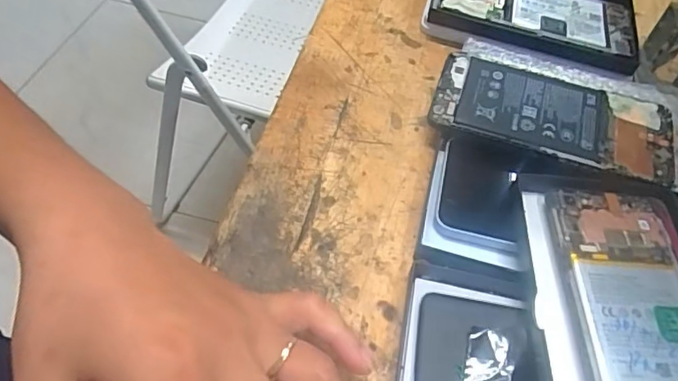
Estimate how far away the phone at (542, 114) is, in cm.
37.3
